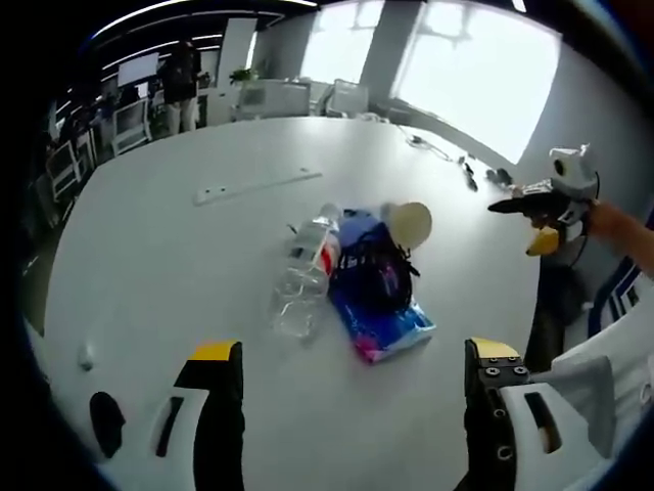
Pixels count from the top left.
The blue printed packet at pixel (383, 317) is at a depth of 245 millimeters.
The offset in depth of the surface at (330, 154) relative to the surface at (459, 421) is 417 millimeters.
In this image, the depth of the surface at (472, 295) is roughly 327 millimeters.
Between the surface at (416, 405) and the surface at (482, 216), the one that comes first in depth is the surface at (416, 405).
The surface at (464, 325) lies at roughly 277 millimeters from the camera.
The surface at (223, 110) sits 1927 millimeters from the camera.
